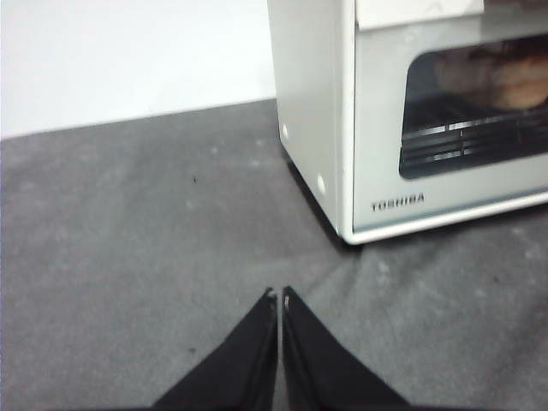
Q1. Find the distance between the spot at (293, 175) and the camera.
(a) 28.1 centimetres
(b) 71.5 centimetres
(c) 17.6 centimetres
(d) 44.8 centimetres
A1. d

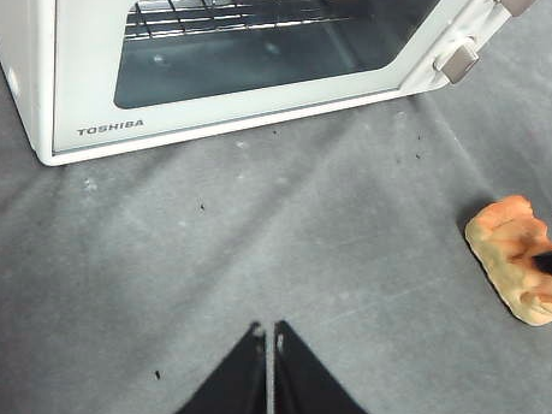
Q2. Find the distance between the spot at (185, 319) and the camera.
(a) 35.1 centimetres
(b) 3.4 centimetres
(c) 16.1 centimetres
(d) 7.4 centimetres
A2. a

